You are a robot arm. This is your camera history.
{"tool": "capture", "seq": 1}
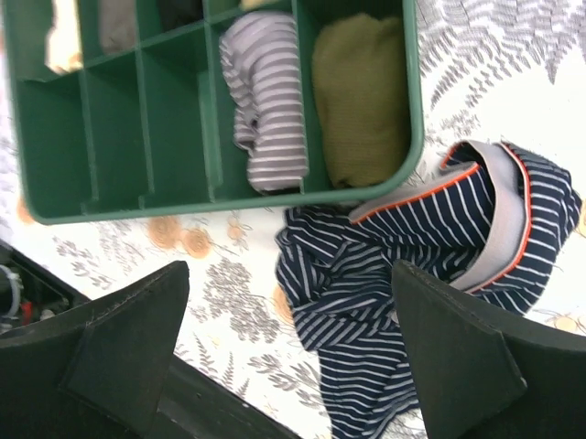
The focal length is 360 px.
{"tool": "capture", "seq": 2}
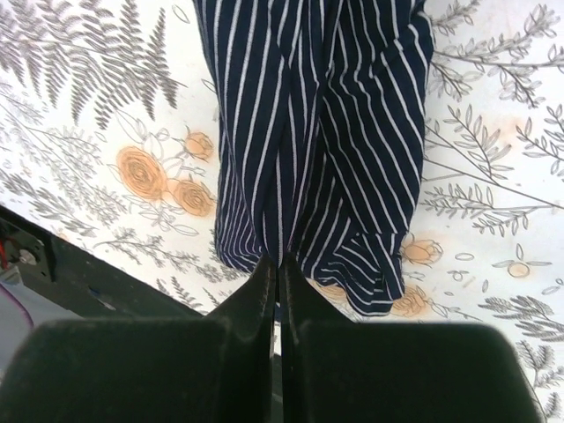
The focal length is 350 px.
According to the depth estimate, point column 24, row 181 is 11.4 in from the camera.
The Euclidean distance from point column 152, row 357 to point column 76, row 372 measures 0.3 in.
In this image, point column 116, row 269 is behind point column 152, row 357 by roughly 11.0 in.
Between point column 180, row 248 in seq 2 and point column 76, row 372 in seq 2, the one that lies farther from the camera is point column 180, row 248 in seq 2.
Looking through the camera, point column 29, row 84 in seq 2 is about 9.0 in away.
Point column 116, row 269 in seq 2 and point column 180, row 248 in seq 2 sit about 3.6 in from each other.
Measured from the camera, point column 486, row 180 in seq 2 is 6.2 in away.
